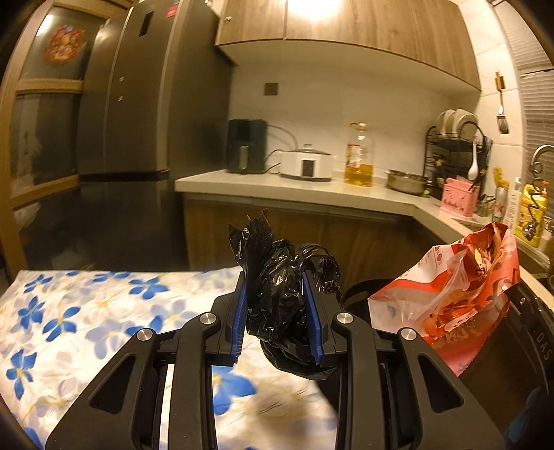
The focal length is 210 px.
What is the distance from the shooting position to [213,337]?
67 mm

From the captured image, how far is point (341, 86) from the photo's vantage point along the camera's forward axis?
42.18 inches

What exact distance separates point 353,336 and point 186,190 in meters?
0.894

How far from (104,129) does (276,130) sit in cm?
97.8

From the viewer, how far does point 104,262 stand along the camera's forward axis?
0.946 meters

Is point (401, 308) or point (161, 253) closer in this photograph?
point (401, 308)

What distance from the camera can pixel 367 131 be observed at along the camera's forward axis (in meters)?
0.978

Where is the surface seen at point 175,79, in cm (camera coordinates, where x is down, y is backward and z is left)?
(-60.1, -64.8, 40.6)

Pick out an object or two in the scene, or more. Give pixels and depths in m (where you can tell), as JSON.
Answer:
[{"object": "blue flower cloth", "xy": [87, 312]}, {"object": "crumpled black plastic bag", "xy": [287, 298], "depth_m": 0.099}]

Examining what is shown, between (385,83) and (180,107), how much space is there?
120.0 centimetres

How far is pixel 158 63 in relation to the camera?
1.840ft

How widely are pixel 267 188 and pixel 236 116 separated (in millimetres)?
757

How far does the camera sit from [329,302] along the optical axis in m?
0.086

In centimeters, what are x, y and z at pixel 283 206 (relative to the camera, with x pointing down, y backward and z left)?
(-7.8, -81.1, -3.1)

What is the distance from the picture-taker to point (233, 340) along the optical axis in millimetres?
66

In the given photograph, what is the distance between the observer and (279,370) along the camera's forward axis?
0.849 ft

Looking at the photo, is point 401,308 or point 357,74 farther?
point 357,74

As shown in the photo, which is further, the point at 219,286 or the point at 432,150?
the point at 432,150
